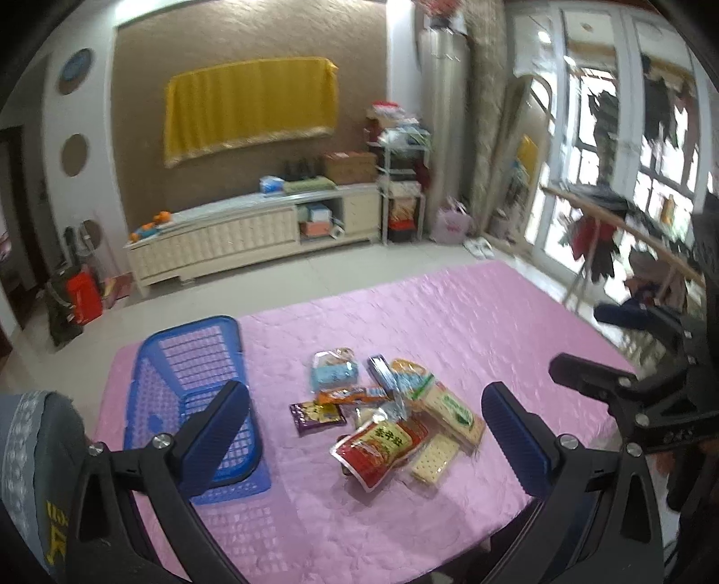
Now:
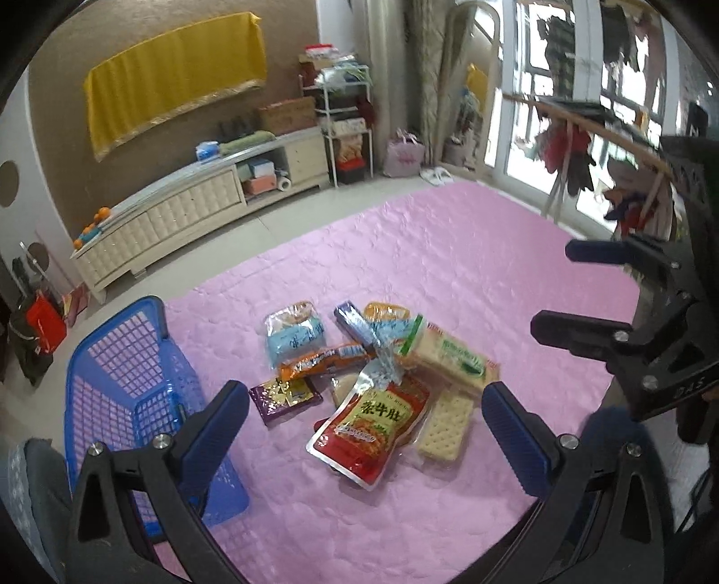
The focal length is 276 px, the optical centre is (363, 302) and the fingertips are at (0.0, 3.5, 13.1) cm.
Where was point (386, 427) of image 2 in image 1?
[390, 448]
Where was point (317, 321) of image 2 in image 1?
[354, 365]
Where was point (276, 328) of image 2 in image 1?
[320, 364]
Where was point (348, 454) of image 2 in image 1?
[359, 461]
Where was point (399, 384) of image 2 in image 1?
[406, 421]
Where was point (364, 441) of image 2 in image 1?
[372, 454]
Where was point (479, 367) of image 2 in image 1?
[469, 420]
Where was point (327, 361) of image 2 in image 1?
[356, 396]
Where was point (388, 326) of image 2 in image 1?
[407, 379]
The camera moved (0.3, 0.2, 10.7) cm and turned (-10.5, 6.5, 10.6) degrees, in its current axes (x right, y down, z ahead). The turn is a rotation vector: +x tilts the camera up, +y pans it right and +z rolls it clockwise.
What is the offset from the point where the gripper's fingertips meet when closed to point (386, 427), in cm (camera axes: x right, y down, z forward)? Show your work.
Match in image 1: (390, 448)
Lens distortion: too large to triangulate
Depth by eye ≈ 24.6 cm
Right of the camera ≈ 2.2 cm
Down from the camera ≈ 11.9 cm
Offset = (right, down, depth) − fingertips = (2.2, 11.9, 24.6) − (0.0, 3.5, 13.1) = (2.2, 8.4, 11.5) cm
If I closed now, would that point be between the fingertips? no
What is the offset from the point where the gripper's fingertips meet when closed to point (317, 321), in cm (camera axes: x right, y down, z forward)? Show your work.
Match in image 1: (354, 365)
Lens distortion: small
With the camera's turn undone = (354, 365) rotated by (10.5, -6.5, -10.6) degrees = (330, 317)
Disparity in x = 330 − 317 = 13 px
Pixels from centre = 330 − 363 = -33 px
Depth = (focal length × move right − pixels from centre × move ahead) / disparity = (276 × 0.3 − (-33) × 10.7) / 13 = (82.8 − (-353.1)) / 13 = 435.9 / 13 = 33.5 cm
Right of the camera = (x − centre x) × depth / focal length = (317 − 363) × 33.5 / 276 = -5.6 cm
Down from the camera = (y − centre y) × depth / focal length = (321 − 302) × 33.5 / 276 = 2.3 cm
Offset = (right, down, depth) − fingertips = (-5.6, 2.3, 33.5) − (0.0, 3.5, 13.1) = (-5.6, -1.2, 20.4) cm
If I closed now, would that point be between the fingertips? no
